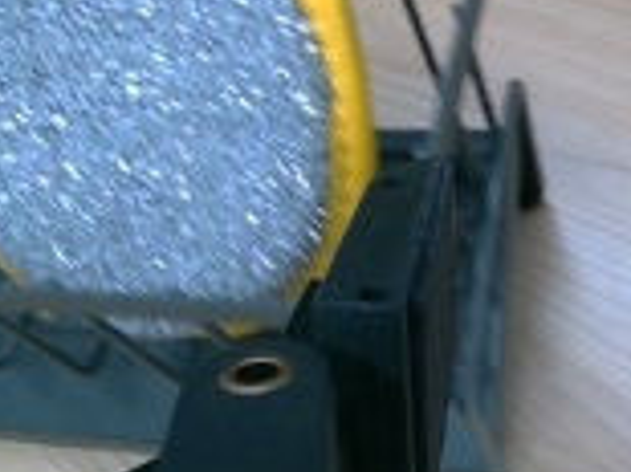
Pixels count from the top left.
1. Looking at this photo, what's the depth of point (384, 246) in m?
Approximately 0.086m.
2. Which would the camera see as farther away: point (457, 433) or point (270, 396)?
Point (457, 433).
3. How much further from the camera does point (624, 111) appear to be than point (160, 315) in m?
Approximately 0.092m.
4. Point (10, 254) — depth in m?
Approximately 0.230m.
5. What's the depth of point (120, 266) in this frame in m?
Approximately 0.216m.
